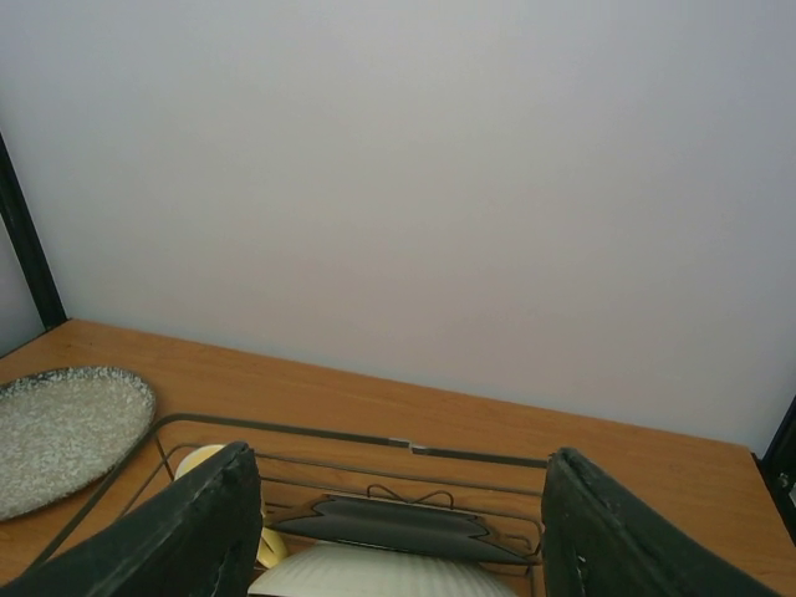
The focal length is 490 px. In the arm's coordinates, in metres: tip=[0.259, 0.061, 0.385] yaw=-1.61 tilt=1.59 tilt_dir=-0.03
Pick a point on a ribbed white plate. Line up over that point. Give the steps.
Ribbed white plate: pixel (330, 569)
Going straight down, the gripper lands: below the picture
Offset right in the picture ≈ -0.036 m
Offset up in the picture ≈ 0.114 m
Picture right, in the arm's axes = (cos(yaw), sin(yaw)) = (cos(-1.61), sin(-1.61)) = (-0.039, -0.999)
Picture up, in the arm's axes = (-sin(yaw), cos(yaw)) = (0.999, -0.039)
Move = offset right · picture right + offset up · picture up = -0.036 · (-0.039, -0.999) + 0.114 · (0.999, -0.039) = (0.115, 0.032) m
Goal = tip + move = (0.259, 0.061) + (0.115, 0.032) = (0.374, 0.093) m
Length of the move = √(0.115² + 0.032²) = 0.119 m
Lined up before the move (within 0.02 m)? 0.119 ≥ 0.02, so no
